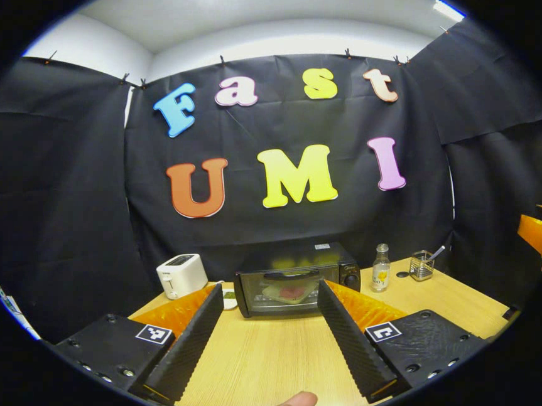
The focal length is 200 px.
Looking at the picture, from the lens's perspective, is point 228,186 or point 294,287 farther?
point 228,186

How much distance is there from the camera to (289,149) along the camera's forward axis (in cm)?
86.7

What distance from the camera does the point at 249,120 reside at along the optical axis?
859mm

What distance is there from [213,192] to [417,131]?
110.0 centimetres

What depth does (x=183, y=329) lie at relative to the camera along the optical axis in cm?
7.4

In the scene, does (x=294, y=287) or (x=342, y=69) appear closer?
(x=294, y=287)

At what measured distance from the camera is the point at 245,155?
0.879 metres

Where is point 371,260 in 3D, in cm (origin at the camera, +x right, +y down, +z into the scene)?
(47.0, 30.9, 82.2)

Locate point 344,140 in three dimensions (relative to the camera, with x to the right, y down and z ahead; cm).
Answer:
(33.4, -31.9, 82.9)

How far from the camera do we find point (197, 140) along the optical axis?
880 millimetres

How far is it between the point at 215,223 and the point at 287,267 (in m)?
0.484

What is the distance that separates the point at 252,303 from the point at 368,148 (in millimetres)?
859

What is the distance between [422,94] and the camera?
2.444 feet

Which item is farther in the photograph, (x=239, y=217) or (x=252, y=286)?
(x=239, y=217)

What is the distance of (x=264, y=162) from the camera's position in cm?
87.0

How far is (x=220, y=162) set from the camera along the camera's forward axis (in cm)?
87.8

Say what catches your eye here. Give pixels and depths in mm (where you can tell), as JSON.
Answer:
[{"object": "table", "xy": [261, 352]}, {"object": "distant oven", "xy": [296, 278], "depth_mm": 457}]

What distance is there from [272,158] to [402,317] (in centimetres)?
85.4
